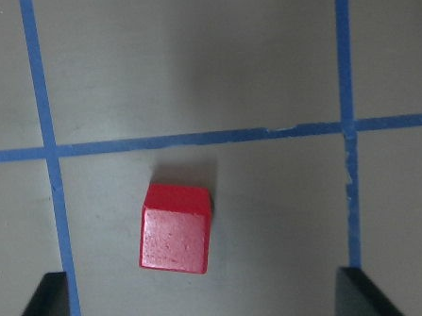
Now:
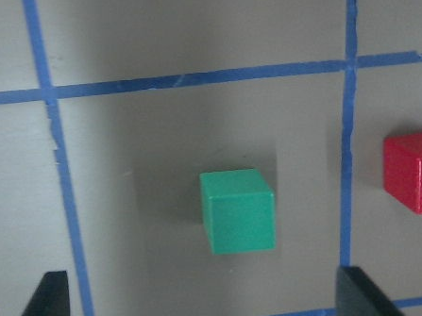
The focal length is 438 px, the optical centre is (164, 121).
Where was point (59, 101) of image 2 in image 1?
[358, 134]
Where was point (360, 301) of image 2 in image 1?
on the gripper
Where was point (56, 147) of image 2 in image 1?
[350, 181]
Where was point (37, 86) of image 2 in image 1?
[339, 119]
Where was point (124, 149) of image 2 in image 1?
[419, 184]
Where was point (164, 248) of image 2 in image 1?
out of view
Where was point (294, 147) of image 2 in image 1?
out of view
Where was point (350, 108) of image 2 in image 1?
out of view
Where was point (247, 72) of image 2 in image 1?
out of view
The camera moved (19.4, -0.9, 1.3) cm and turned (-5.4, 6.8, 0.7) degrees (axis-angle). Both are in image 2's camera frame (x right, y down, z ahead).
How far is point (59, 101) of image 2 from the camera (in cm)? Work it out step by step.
Same point in image 1: (358, 134)
Lens distortion: small
With the camera's turn undone = (358, 134) rotated by (5.4, -6.8, -0.7) degrees = (299, 91)
Disparity in x = 299 - 59 = 240 px
Pixels from centre = 299 - 164 = 135 px
Depth = (focal length × move right - pixels from centre × move ahead) / disparity = (438 × 19.4 - 135 × 1.3) / 240 = (8497.2 - 175.5) / 240 = 8321.7 / 240 = 34.7 cm
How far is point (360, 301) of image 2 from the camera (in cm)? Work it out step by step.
Same point in image 1: it moves with the camera, so can't triangulate
Depth by eye ≈ 12.6 cm
